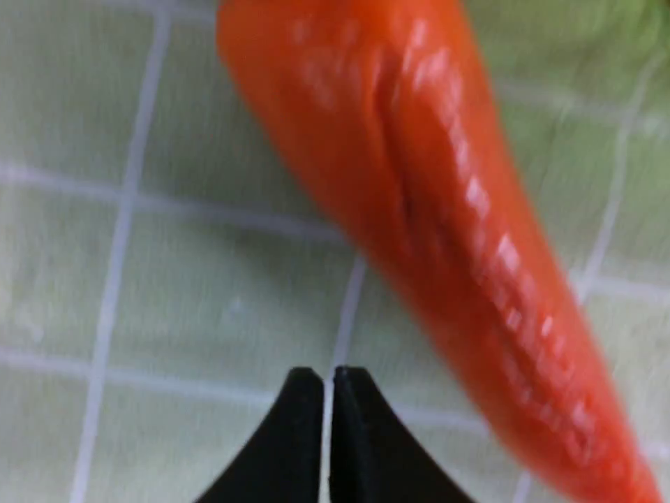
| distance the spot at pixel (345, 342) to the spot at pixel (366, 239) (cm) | 3 |
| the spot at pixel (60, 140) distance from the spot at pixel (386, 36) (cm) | 6 |
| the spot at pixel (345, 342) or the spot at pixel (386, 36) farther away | spot at pixel (345, 342) |
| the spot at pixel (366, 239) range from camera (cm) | 12 |
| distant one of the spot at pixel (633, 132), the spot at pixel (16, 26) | spot at pixel (633, 132) |
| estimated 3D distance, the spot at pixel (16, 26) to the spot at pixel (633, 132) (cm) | 12 |
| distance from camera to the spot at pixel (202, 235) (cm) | 13 |
